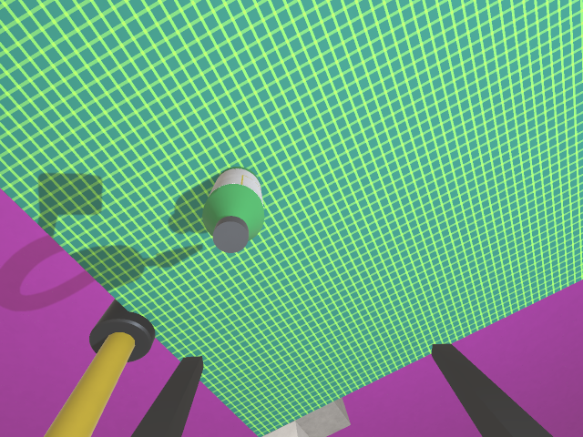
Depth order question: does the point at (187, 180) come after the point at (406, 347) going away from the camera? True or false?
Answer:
false
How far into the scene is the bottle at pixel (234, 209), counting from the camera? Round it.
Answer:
0.25 m
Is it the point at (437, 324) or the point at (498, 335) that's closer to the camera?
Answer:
the point at (437, 324)
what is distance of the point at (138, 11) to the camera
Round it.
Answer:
0.29 m
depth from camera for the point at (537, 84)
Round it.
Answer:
0.38 m
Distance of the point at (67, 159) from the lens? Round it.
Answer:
0.33 m
